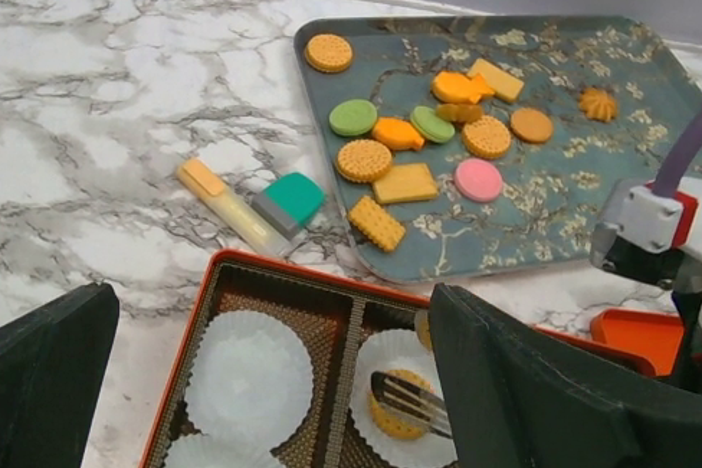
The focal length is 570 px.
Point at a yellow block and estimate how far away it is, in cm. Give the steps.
Position in the image: (508, 87)
Endpoints: (473, 67), (518, 94)
Apparent span = √((518 − 473)² + (94 − 67)²) = 52 px
Real span ≈ 5.5 cm
Distance = focal length × real span / apparent span = 570 × 5.5 / 52 = 60.3 cm
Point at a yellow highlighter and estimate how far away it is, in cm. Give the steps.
Position in the image: (197, 177)
Endpoints: (183, 165), (282, 255)
Apparent span = √((282 − 183)² + (255 − 165)²) = 134 px
Real span ≈ 11.4 cm
Distance = focal length × real span / apparent span = 570 × 11.4 / 134 = 48.5 cm
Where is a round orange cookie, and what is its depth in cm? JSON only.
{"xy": [485, 137], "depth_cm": 53.3}
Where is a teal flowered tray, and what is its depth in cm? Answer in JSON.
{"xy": [558, 180], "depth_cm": 53.5}
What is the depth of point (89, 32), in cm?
55.8
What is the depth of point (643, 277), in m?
0.213
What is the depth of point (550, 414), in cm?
8.1
